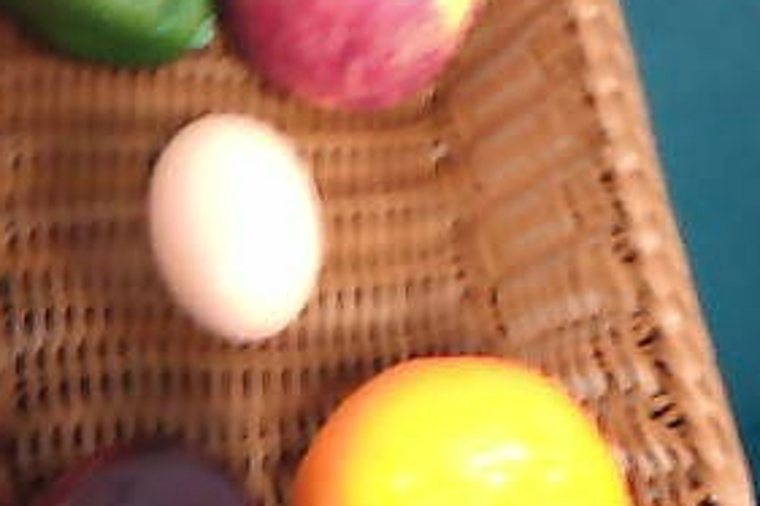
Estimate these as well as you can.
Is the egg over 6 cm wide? No.
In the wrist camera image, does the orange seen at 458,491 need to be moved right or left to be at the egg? Left.
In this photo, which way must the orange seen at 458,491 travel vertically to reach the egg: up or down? Up.
